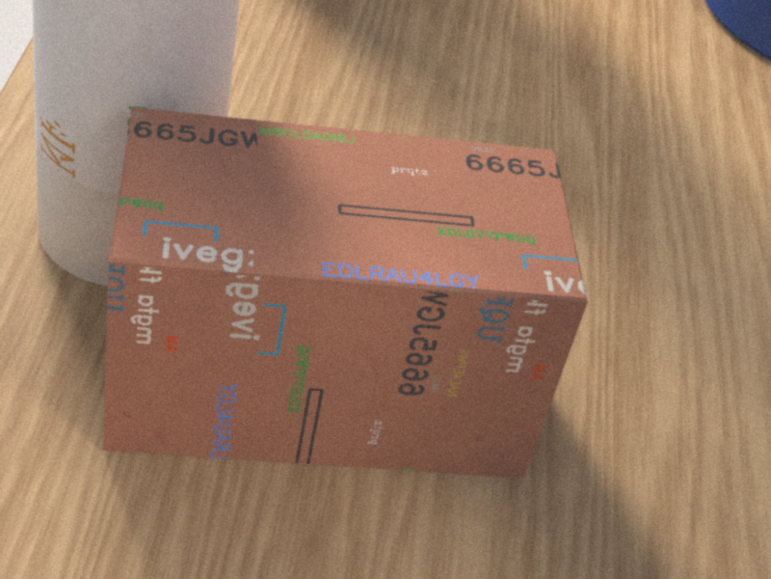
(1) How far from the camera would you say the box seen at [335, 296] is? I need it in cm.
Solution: 36cm
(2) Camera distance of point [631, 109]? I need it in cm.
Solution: 57cm
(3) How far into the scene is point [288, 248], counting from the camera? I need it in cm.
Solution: 36cm
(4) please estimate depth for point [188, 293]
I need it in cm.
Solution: 35cm
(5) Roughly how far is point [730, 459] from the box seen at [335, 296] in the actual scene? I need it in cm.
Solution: 15cm
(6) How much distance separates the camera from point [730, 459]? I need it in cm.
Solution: 43cm
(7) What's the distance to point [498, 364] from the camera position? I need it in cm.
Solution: 38cm
